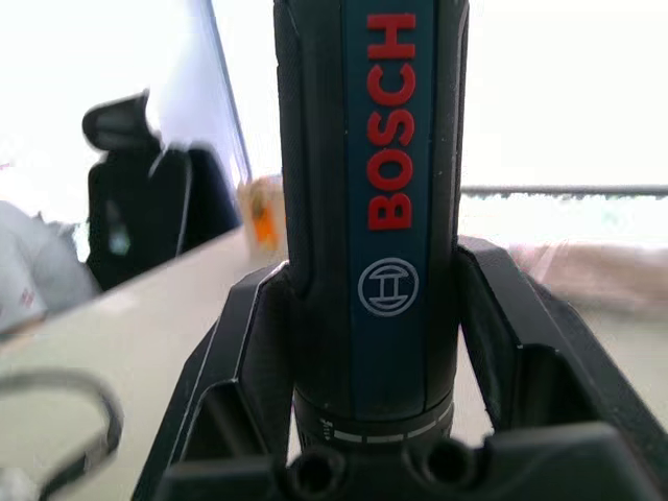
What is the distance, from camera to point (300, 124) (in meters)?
0.07

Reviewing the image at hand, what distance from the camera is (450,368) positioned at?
88 mm

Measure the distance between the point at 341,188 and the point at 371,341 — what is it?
0.03 metres

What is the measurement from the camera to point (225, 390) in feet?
0.20

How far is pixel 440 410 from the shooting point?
9.0 centimetres

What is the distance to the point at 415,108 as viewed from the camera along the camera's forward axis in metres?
0.07

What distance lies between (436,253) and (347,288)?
0.02m

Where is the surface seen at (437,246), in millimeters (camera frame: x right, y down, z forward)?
(19, 0, 74)

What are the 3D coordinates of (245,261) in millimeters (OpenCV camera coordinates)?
(-152, 23, 699)

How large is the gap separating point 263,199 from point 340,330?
23.74 inches

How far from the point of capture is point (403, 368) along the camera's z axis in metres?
0.08

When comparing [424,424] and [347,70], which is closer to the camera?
[347,70]

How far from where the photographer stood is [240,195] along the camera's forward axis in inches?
26.67

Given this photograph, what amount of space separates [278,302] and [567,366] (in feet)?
0.17

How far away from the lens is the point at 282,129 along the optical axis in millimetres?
73

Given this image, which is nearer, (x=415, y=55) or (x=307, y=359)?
(x=415, y=55)

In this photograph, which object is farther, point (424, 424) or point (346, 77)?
point (424, 424)

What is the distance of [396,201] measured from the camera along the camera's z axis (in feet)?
0.23

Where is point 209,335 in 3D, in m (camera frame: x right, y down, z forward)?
(-0.022, 0.015, 0.071)
